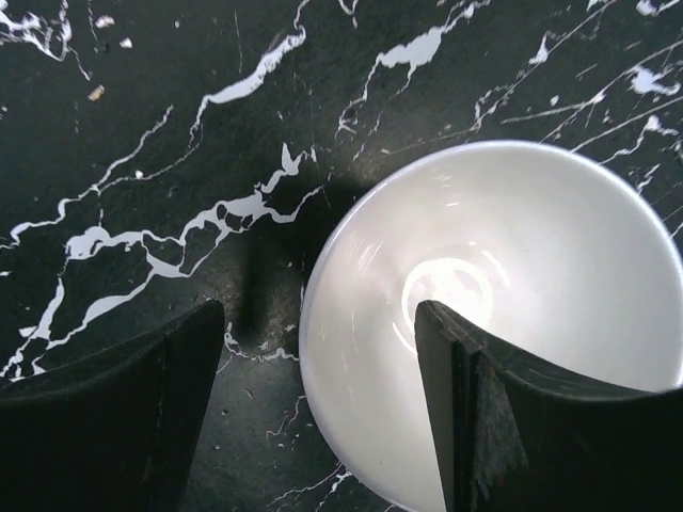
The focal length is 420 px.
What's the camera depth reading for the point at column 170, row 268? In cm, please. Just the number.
18.3
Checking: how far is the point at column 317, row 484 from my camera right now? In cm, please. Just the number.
19.7
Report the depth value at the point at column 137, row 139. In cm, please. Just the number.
17.6
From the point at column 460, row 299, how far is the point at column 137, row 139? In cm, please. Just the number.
15.0
